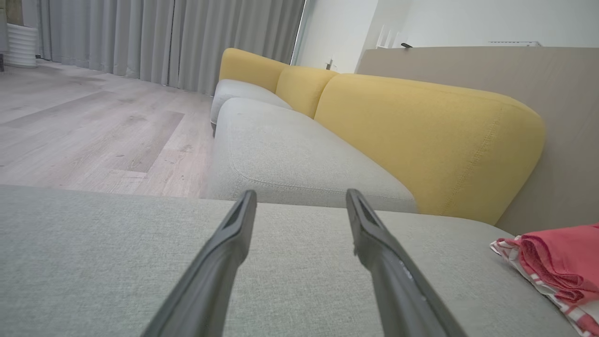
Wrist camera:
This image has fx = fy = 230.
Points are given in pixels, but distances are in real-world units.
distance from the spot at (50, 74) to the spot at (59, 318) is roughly 3.02 m
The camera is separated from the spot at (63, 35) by 2.44 m.
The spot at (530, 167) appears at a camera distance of 0.66 m.
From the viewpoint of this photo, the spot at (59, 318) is 0.13 m away.
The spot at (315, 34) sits 2.57 m from the camera.
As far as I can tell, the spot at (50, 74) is 1.97 m from the camera.
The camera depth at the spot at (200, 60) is 2.99 m.
